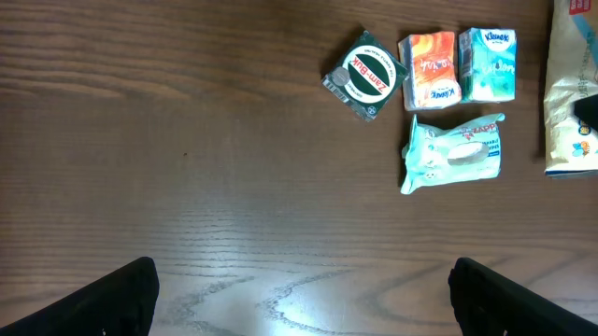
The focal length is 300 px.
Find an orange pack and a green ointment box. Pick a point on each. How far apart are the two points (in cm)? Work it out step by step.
Orange pack: pixel (426, 50), depth ≈ 29.7 cm
Green ointment box: pixel (366, 77), depth ≈ 29.5 cm
Offset in the image plane ≈ 6.6 cm
Depth offset = 29.7 - 29.5 = 0.2 cm
Distance = sqrt(offset in the image plane^2 + depth offset^2) = sqrt(6.6^2 + 0.2^2) = 6.6 cm
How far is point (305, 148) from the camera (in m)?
0.315
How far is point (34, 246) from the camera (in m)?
0.281
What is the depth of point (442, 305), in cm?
35.1
